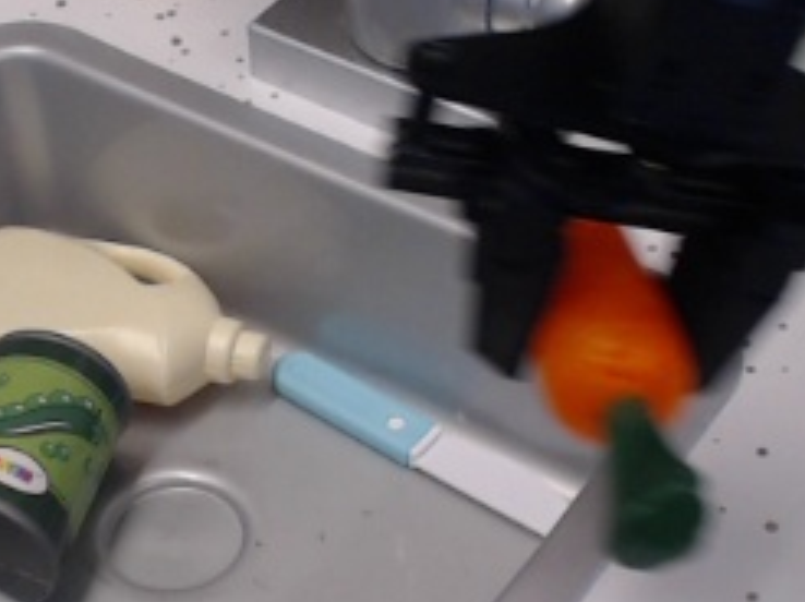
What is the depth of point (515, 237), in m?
0.367
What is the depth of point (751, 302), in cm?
38.1
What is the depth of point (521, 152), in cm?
36.4
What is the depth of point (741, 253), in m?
0.371
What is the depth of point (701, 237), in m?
0.397
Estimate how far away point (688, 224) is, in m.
0.379
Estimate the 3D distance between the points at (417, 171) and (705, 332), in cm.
6.7
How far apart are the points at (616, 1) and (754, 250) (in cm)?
5.3
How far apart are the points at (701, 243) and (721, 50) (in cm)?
6.4
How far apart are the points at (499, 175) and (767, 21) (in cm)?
5.8
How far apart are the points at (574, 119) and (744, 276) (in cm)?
4.9
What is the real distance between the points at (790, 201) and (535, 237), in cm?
4.9
